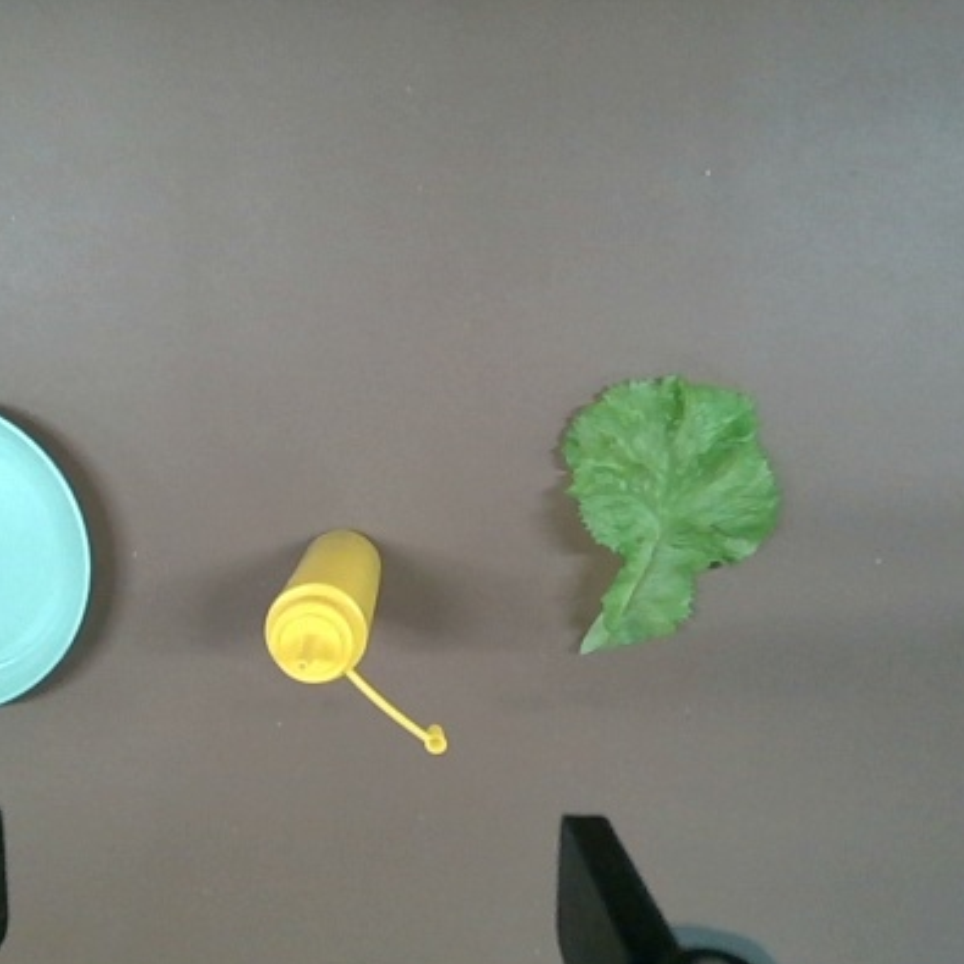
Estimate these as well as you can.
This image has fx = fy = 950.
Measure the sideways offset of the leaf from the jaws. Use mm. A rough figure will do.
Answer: 199 to the right
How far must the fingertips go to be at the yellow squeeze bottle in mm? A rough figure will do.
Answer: 264
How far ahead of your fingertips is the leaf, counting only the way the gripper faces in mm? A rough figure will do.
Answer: 378
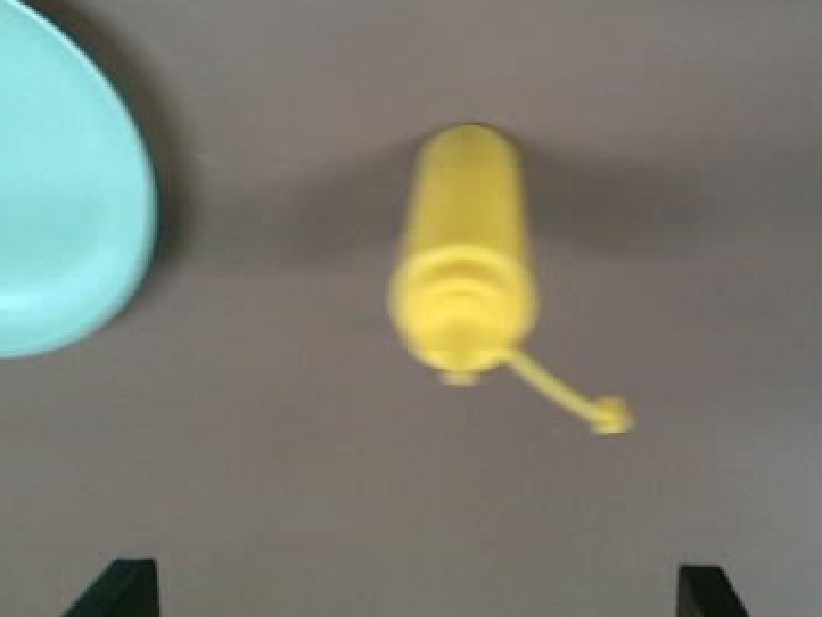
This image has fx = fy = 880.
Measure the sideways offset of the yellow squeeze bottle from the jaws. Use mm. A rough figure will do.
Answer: 4 to the right
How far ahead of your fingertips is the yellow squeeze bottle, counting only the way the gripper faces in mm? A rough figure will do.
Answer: 139
